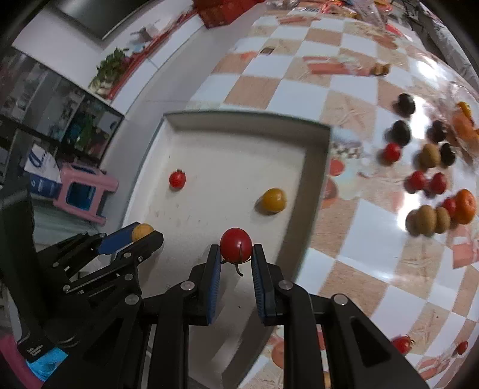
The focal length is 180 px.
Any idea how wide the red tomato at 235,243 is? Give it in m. 0.021 m.
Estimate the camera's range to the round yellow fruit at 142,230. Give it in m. 0.164 m.
